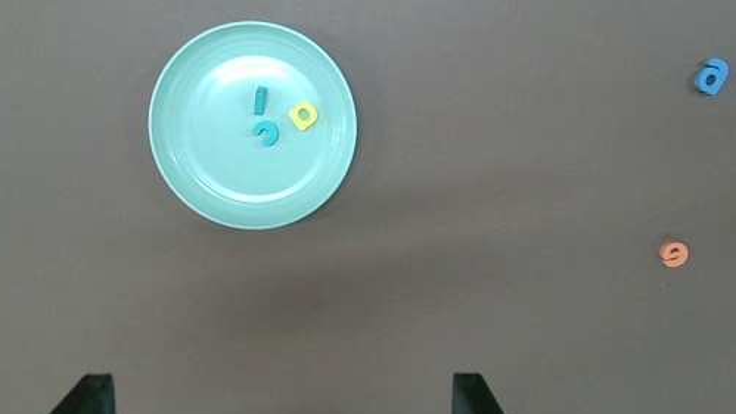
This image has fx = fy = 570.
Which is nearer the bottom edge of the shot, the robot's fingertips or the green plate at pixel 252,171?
the robot's fingertips
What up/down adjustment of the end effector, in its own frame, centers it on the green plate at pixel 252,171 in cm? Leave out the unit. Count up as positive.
+2.5
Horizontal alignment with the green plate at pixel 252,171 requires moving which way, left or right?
left
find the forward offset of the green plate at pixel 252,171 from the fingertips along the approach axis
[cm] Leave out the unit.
40.5
